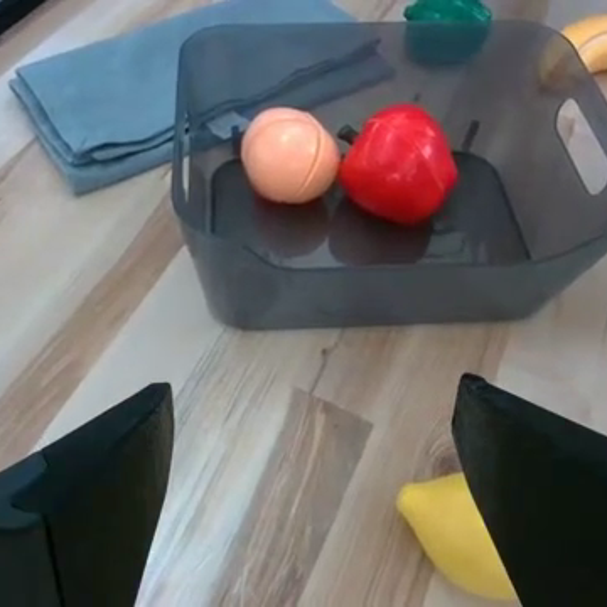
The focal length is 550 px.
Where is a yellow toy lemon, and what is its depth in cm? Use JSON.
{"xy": [435, 506], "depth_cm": 20.2}
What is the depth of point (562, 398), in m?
0.26
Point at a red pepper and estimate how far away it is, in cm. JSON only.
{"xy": [398, 167], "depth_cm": 27.1}
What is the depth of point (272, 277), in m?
0.23
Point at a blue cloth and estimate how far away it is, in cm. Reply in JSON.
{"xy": [95, 93], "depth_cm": 35.0}
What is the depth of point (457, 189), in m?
0.33
